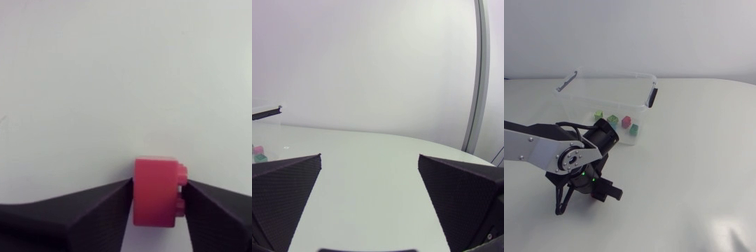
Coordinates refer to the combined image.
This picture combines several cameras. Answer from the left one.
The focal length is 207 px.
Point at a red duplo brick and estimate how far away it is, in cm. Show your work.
Position in the image: (153, 196)
Edge pixels: (133, 191), (181, 193)
Size in the image = √((181 − 133)² + (193 − 191)²) = 48 px
Actual size ≈ 2.3 cm
Depth = focal length × actual size ÷ size in the image = 207 × 2.3 ÷ 48 = 9.9 cm
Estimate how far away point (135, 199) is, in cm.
9.4
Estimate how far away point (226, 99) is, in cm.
12.4
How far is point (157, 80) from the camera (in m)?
0.126
